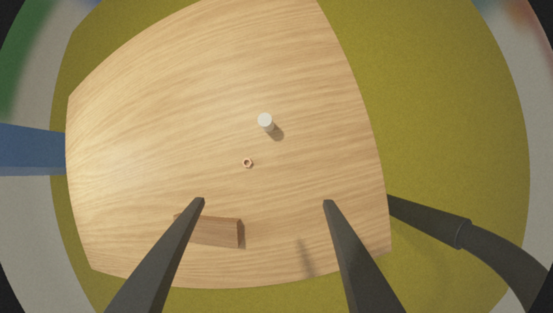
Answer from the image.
Per the end effector's camera, does it need to go up or down to point at the block near (216, 231)?
(a) up
(b) down

b

Is the nut near (244, 162) positioned to the left or right of the gripper in this frame?
(a) left
(b) right

a

Looking down from my wrist, is the block near (216, 231) off to my left?
(a) Yes
(b) No

a

If I want the fingers aimed exactly at the surface at (227, 268), how do I shift them without going forward?
(a) left by 3.7 in, then up by 10.9 in
(b) right by 3.7 in, then up by 10.9 in
(c) left by 3.7 in, then down by 10.9 in
(d) right by 3.7 in, then down by 10.9 in

c

Please say distance from gripper finger tip until the cylinder near (266, 122).
(a) 14.3 in
(b) 7.3 in
(c) 3.7 in

b

Quick check: fingertips to the block near (216, 231), along the approach axis, how far?
(a) 4.8 in
(b) 0.8 in
(c) 2.6 in
(d) 1.4 in

a

Exercise: find the lateral displacement from the fingertips to the surface at (351, 189).
(a) left by 5.9 in
(b) right by 5.9 in

b

